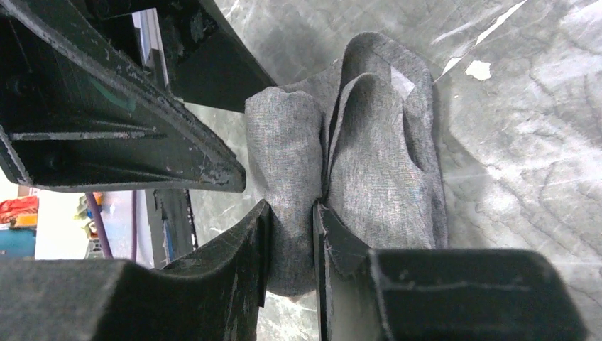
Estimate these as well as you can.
<question>How far should the hand move laterally to line up with the white fleck near 477,70? Report lengths in meters.</question>
<answer>right 0.065</answer>
<question>How far should I advance the hand so its fingertips are level with the white fleck near 477,70? Report lengths in meters.</question>
<answer>0.013</answer>
<question>Estimate the left/right move needed to align the gripper with the grey cloth near 341,147. Report lengths in meters.</question>
<answer>right 0.022</answer>
